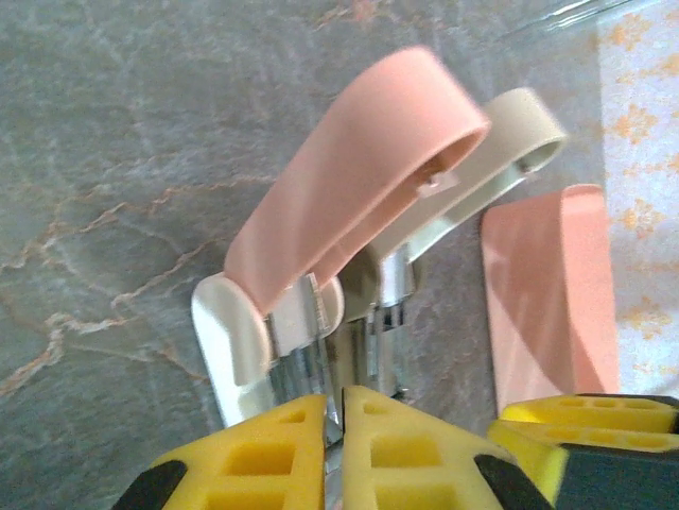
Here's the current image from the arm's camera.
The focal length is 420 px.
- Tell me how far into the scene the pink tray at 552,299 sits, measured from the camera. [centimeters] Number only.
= 20.9
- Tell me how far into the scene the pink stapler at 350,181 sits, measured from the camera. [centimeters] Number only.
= 6.1
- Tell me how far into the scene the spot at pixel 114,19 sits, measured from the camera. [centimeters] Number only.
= 9.1
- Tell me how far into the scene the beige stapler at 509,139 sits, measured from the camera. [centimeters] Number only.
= 9.3
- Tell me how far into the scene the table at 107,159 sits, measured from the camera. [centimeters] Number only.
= 8.9
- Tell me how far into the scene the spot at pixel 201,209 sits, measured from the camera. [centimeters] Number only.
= 10.5
